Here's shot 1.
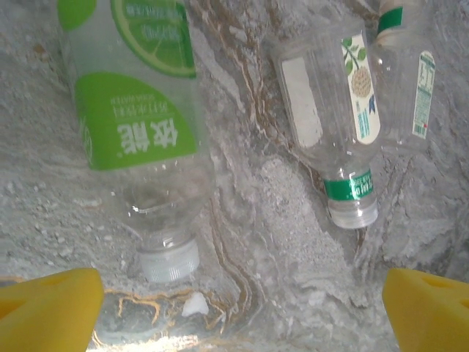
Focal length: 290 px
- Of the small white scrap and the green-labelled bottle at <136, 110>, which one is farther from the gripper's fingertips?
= small white scrap
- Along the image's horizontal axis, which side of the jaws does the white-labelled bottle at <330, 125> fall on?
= right
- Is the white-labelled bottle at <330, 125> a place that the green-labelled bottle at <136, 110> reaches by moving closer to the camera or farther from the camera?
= farther
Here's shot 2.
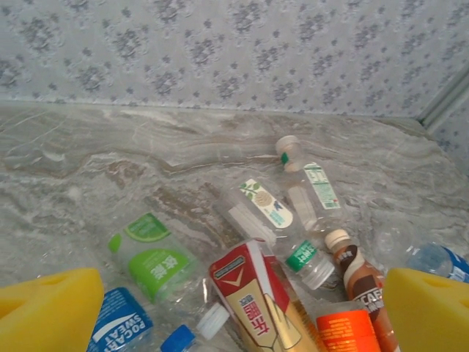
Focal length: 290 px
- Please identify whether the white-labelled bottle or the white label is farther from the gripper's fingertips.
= white-labelled bottle
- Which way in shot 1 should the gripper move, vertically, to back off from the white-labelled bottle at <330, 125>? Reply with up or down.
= down
